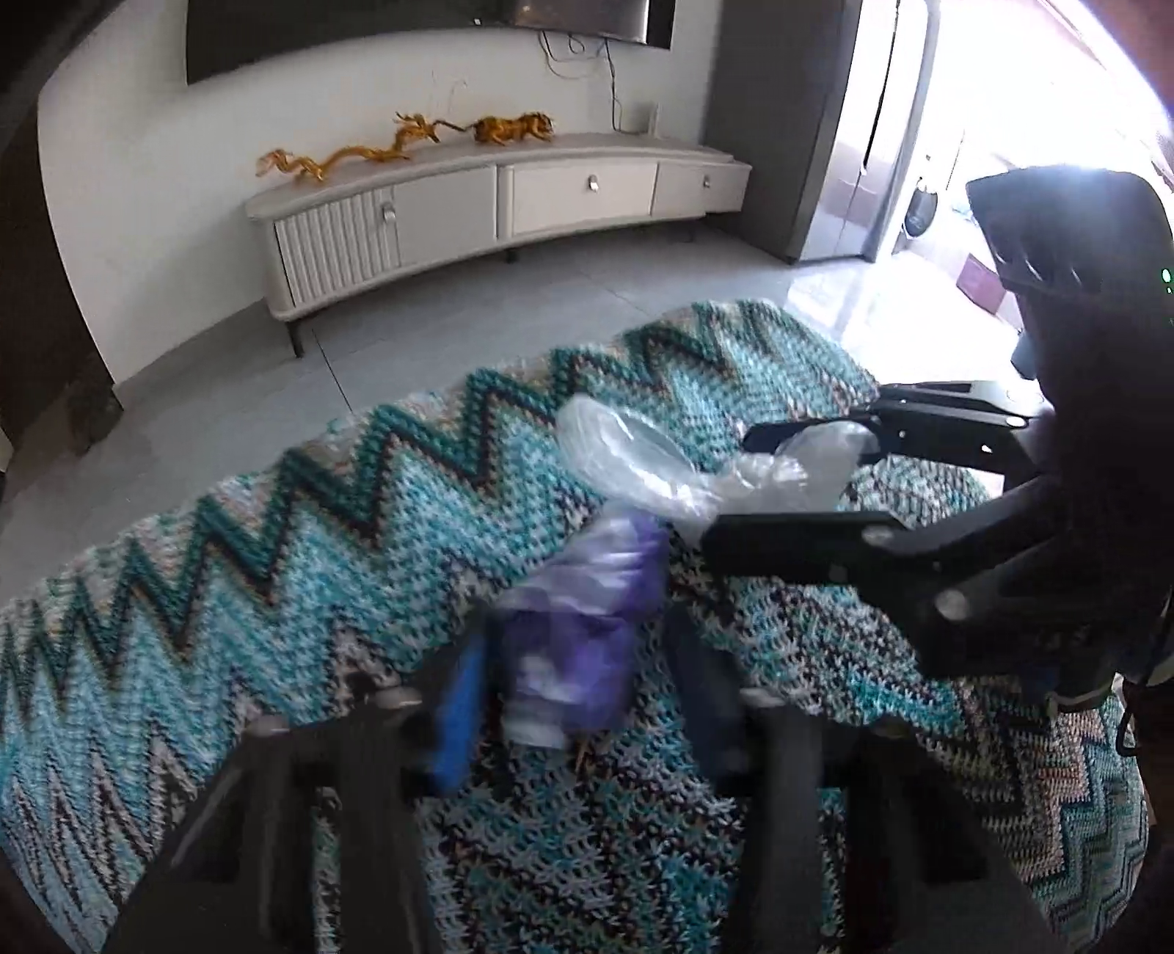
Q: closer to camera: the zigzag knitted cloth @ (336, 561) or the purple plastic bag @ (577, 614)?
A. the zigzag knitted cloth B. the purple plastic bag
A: B. the purple plastic bag
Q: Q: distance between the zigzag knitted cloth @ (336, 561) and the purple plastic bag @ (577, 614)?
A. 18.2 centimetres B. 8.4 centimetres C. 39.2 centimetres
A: B. 8.4 centimetres
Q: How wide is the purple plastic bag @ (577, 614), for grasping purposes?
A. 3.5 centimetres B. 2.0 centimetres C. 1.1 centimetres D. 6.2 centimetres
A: A. 3.5 centimetres
